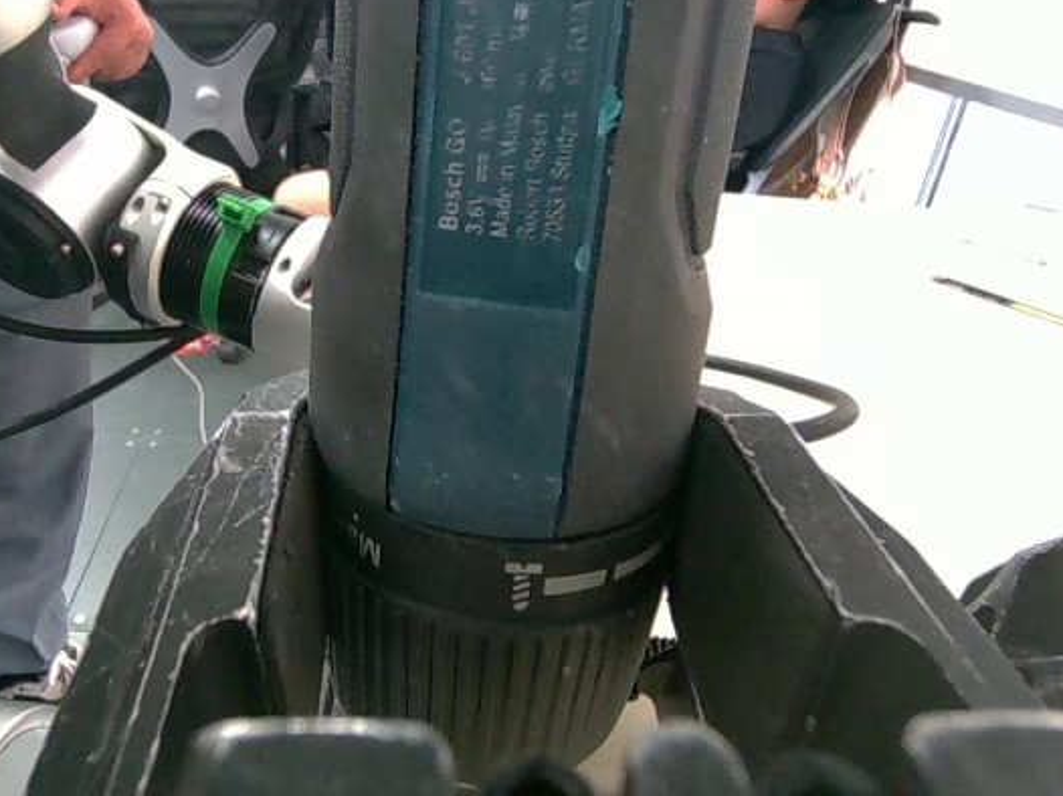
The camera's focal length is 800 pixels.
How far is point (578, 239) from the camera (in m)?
0.06
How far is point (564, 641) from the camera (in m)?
0.07
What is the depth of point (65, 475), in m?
0.81
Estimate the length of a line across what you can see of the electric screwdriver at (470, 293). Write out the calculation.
Physical size ≈ 3.5 cm
Edges: (313, 282), (708, 310)
Apparent size = √((708 − 313)² + (310 − 282)²) = 396 px
